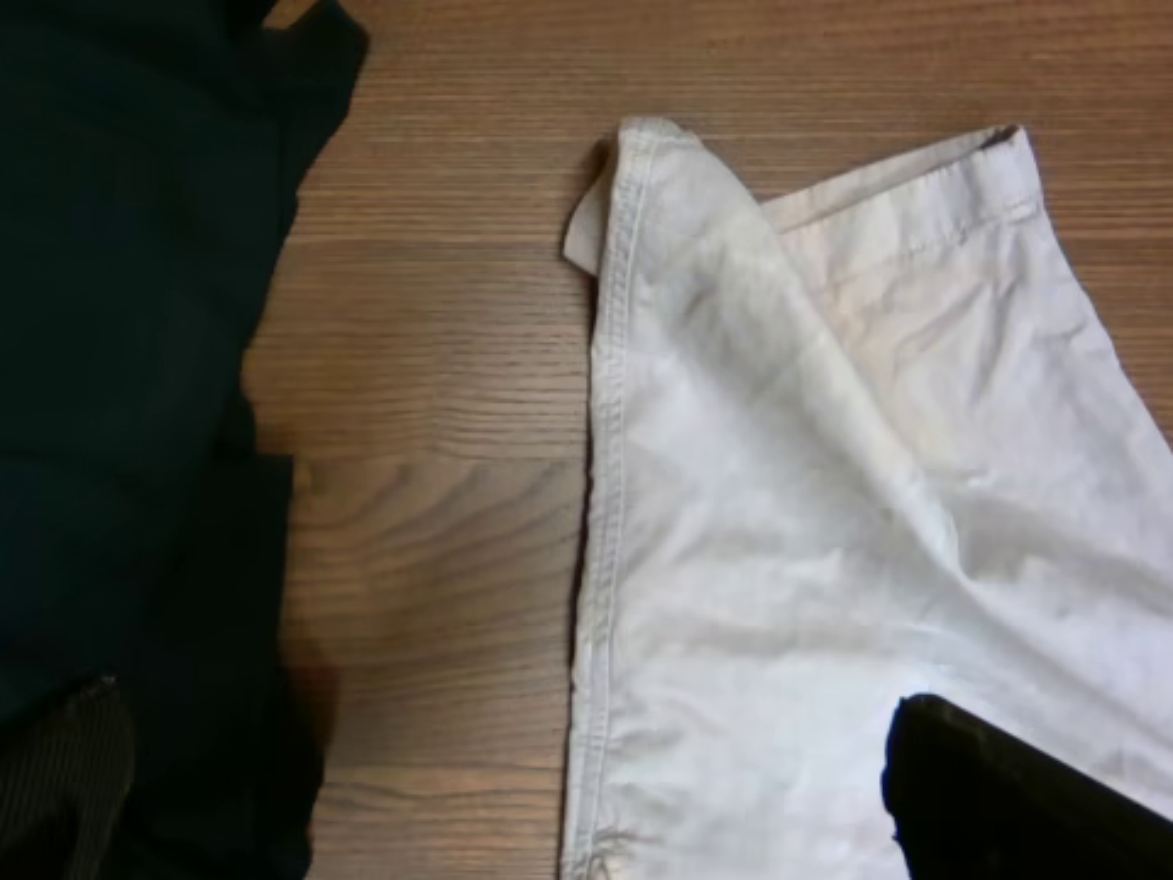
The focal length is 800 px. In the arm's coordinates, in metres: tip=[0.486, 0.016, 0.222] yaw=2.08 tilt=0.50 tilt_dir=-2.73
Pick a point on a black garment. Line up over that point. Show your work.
Black garment: at (18, 162)
Spot straight below the gripper: (480, 549)
Gap right in the image ≈ -0.173 m
Gap up in the image ≈ 0.142 m
Image right, in the arm's axes = (cos(yaw), sin(yaw)) = (cos(2.08), sin(2.08)) = (-0.487, 0.873)
Image up, in the arm's axes = (-sin(yaw), cos(yaw)) = (-0.873, -0.487)
Move = gap right * image right + gap up * image up = -0.173 * (-0.487, 0.873) + 0.142 * (-0.873, -0.487) = (-0.040, -0.220) m
New position = tip + move = (0.486, 0.016) + (-0.040, -0.220) = (0.446, -0.204) m
Length of the move = sqrt((-0.040)^2 + (-0.220)^2) = 0.224 m
Lined up before the move (within 0.02 m)? 0.224 >= 0.02, so no
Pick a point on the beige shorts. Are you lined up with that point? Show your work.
Beige shorts: at (898, 521)
Spot straight below the gripper: (480, 549)
Gap right in the image ≈ 0.174 m
Gap up in the image ≈ 0.013 m
Image right, in the arm's axes = (cos(yaw), sin(yaw)) = (cos(2.08), sin(2.08)) = (-0.487, 0.873)
Image up, in the arm's axes = (-sin(yaw), cos(yaw)) = (-0.873, -0.487)
Move = gap right * image right + gap up * image up = 0.174 * (-0.487, 0.873) + 0.013 * (-0.873, -0.487) = (-0.096, 0.146) m
New position = tip + move = (0.486, 0.016) + (-0.096, 0.146) = (0.390, 0.162) m
Length of the move = sqrt((-0.096)^2 + 0.146^2) = 0.175 m
Lined up (within 0.02 m)? 0.175 >= 0.02, so no
